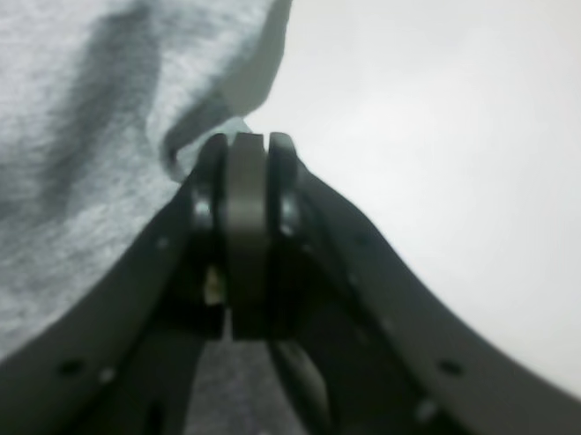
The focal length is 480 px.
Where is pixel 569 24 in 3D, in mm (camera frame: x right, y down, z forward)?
(72, -50, 122)

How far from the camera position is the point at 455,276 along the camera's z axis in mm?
123

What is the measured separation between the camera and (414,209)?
0.125m

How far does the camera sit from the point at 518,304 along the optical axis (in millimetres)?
121

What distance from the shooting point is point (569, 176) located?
121mm

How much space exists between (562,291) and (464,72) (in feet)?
0.198

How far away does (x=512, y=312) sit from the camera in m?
0.121

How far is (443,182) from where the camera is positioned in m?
0.124

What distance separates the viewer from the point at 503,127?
0.404 feet

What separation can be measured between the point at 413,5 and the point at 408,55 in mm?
14

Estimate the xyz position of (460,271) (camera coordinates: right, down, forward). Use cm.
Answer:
(4.3, 1.4, 12.3)

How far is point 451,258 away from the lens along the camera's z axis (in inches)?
4.85

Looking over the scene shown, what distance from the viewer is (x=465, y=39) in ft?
0.409

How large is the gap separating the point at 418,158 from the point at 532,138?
0.096ft

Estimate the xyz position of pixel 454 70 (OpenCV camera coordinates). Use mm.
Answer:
(43, -38, 125)

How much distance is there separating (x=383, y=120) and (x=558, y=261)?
5.6 cm
